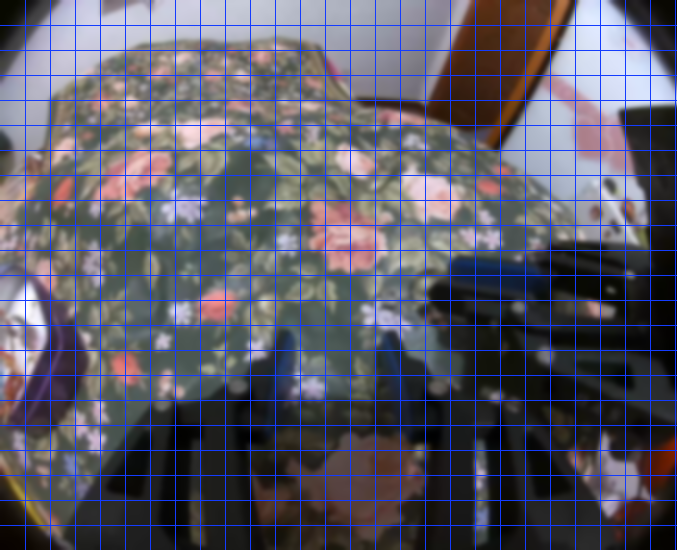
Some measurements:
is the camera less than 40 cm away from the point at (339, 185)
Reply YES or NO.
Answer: YES
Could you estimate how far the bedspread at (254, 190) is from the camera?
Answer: approximately 15.2 cm
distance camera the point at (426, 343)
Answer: approximately 13.2 cm
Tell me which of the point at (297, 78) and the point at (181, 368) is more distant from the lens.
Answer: the point at (297, 78)
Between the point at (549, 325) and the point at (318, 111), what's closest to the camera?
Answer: the point at (549, 325)
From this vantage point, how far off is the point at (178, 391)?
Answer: approximately 9.3 cm
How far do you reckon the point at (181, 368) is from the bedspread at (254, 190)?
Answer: approximately 11.2 cm
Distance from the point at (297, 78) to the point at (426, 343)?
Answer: approximately 66.5 cm
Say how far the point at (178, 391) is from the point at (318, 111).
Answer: approximately 52.5 cm
